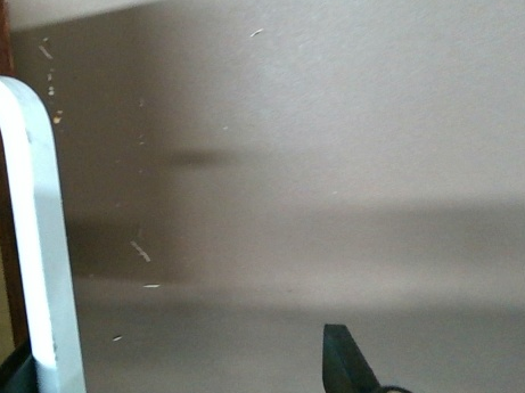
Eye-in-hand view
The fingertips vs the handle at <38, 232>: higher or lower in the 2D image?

lower

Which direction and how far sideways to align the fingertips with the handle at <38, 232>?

39 millimeters to the left

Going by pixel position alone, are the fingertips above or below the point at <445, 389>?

above

